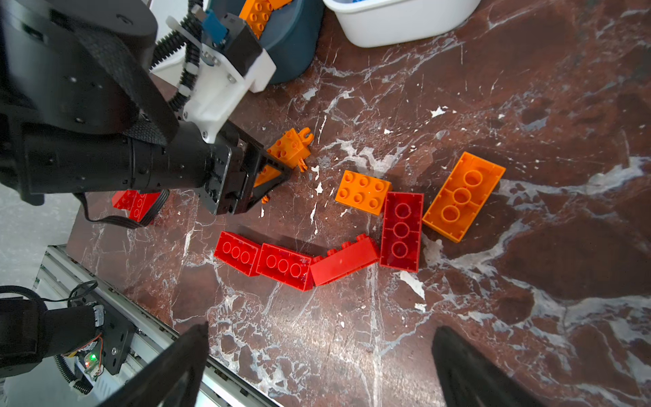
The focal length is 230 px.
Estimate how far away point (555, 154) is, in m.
0.184
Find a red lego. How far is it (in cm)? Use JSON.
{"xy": [403, 205], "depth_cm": 20.7}
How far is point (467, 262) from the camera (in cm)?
19.5
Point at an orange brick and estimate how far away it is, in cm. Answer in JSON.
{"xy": [475, 175], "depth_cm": 18.8}
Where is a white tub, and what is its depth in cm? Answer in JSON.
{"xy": [378, 23], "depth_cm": 23.1}
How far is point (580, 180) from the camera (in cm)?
17.5
